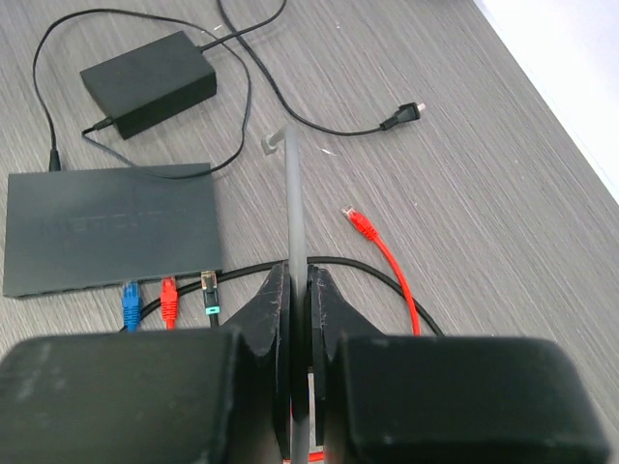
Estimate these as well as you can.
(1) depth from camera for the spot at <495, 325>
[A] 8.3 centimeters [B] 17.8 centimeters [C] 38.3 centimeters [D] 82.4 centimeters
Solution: [C]
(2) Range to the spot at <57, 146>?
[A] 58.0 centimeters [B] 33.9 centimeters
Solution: [B]
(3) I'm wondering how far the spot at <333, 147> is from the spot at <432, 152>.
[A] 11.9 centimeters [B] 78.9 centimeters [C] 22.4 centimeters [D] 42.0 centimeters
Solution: [A]
